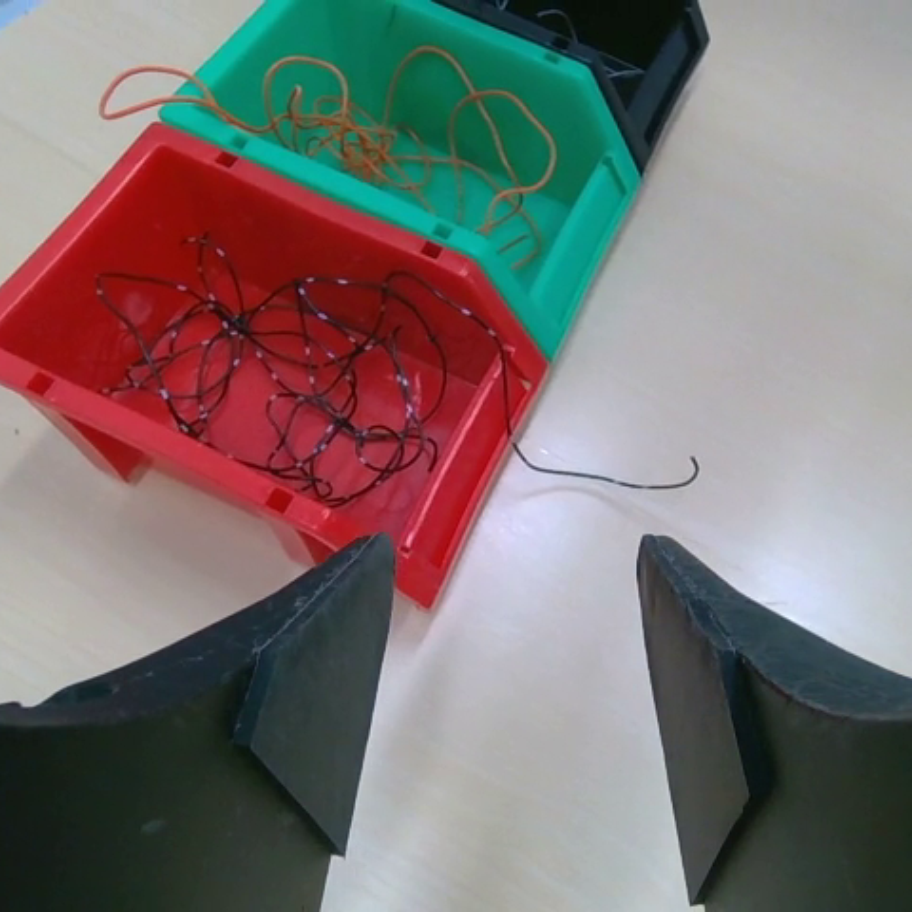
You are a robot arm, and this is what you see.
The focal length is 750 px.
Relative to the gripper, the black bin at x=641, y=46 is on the right.
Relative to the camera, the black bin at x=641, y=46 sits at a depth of 426mm.
